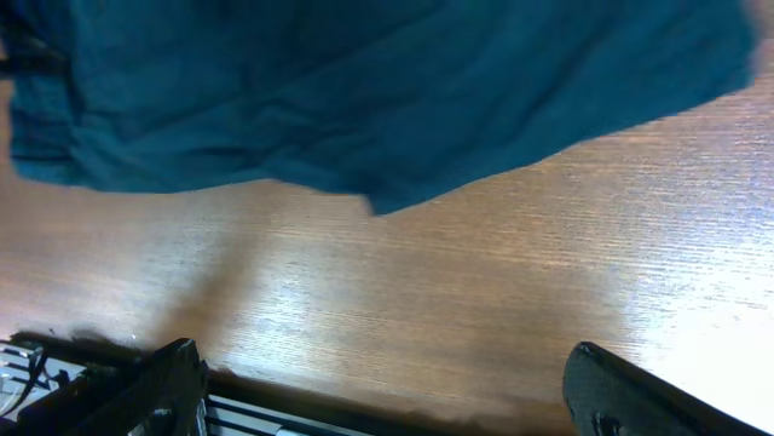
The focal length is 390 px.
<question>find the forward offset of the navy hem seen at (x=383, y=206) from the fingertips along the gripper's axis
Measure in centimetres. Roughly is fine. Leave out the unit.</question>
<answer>19</answer>
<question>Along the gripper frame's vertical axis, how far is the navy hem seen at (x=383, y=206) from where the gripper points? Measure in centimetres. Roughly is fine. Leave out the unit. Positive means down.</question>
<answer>4</answer>
